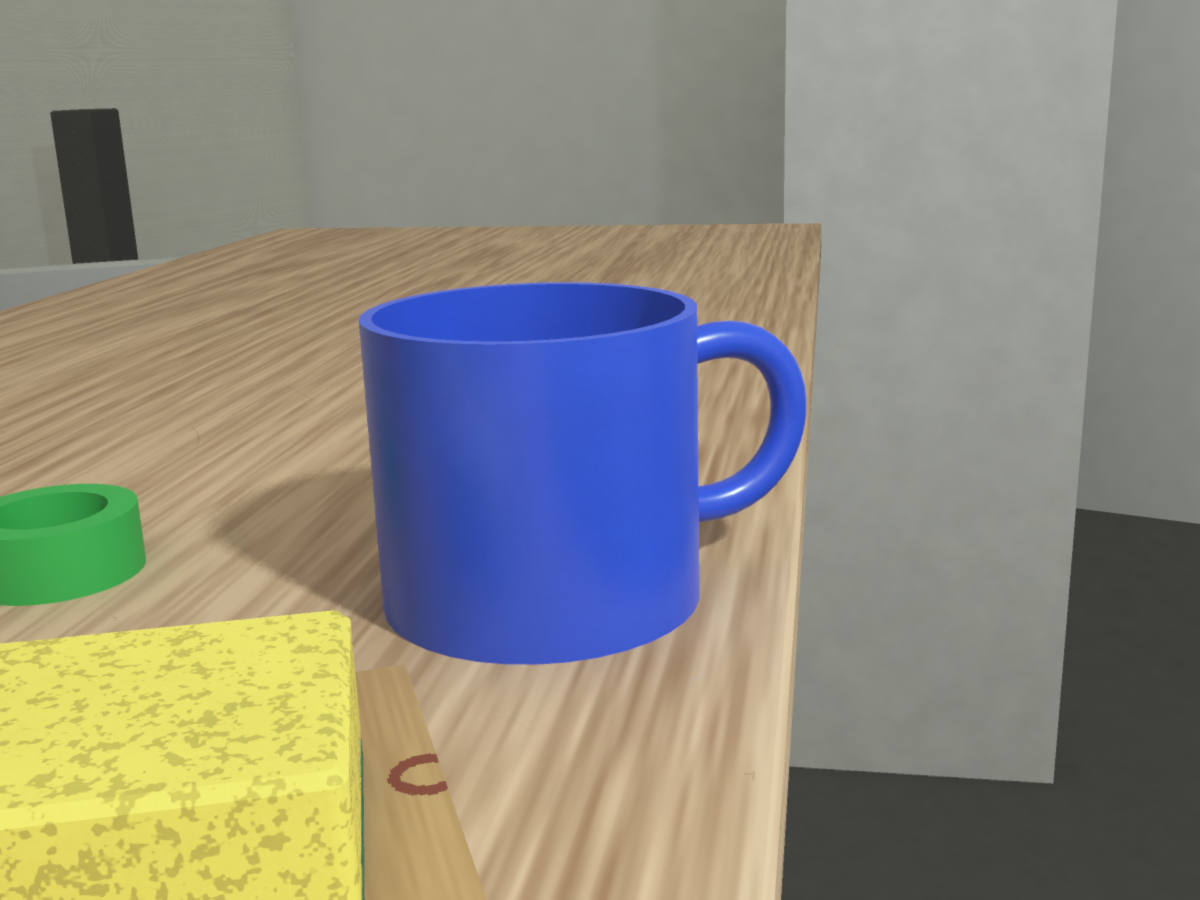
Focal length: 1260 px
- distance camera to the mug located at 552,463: 28.4 cm
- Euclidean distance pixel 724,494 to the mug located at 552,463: 7.7 cm
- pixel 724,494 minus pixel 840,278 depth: -142.9 cm
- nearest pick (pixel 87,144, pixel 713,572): pixel 713,572
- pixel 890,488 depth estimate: 184.8 cm
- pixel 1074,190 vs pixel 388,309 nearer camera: pixel 388,309
